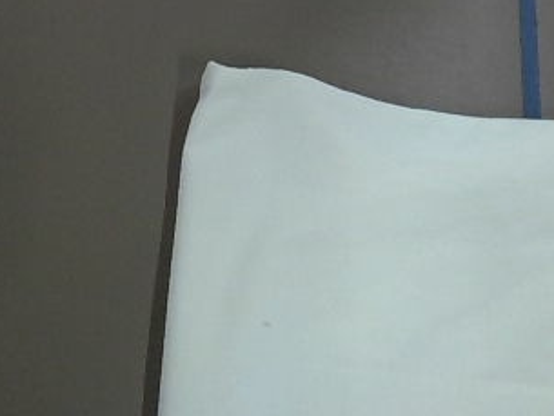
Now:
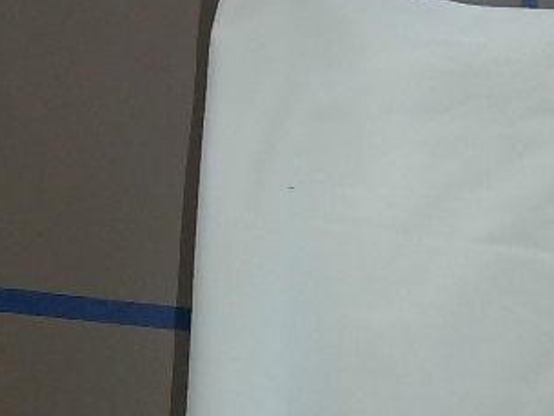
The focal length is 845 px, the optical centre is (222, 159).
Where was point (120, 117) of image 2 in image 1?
[82, 243]
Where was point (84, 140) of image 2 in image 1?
[41, 271]
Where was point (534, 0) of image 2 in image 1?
[537, 107]
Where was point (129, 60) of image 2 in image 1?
[95, 180]
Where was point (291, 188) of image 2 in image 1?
[268, 322]
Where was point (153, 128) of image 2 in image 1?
[118, 255]
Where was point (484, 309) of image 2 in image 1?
out of view
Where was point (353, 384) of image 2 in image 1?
out of view
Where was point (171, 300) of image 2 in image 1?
out of view
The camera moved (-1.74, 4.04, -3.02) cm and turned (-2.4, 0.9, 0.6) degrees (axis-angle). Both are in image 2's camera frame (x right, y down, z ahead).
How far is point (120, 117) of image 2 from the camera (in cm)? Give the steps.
Match in image 1: (82, 243)
Lens distortion: small
Without the rotation = (82, 243) rotated by (2.4, -0.9, -0.6) degrees = (70, 209)
Shift in y = 209 − 117 = 92 px
Pixels from centre = 209 − 159 = 50 px
Depth = (focal length × move down − pixels from centre × move ahead) ÷ shift = (845 × 4.04 − 50 × (-3.02)) ÷ 92 = (3413.8 − (-151)) ÷ 92 = 3564.8 ÷ 92 = 38.7 cm
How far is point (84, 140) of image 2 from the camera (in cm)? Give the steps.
Match in image 1: (41, 271)
Lens distortion: small
Without the rotation = (41, 271) rotated by (2.4, -0.9, -0.6) degrees = (29, 237)
Shift in y = 237 − 140 = 97 px
Pixels from centre = 237 − 159 = 78 px
Depth = (focal length × move down − pixels from centre × move ahead) ÷ shift = (845 × 4.04 − 78 × (-3.02)) ÷ 97 = (3413.8 − (-235.56)) ÷ 97 = 3649.36 ÷ 97 = 37.6 cm
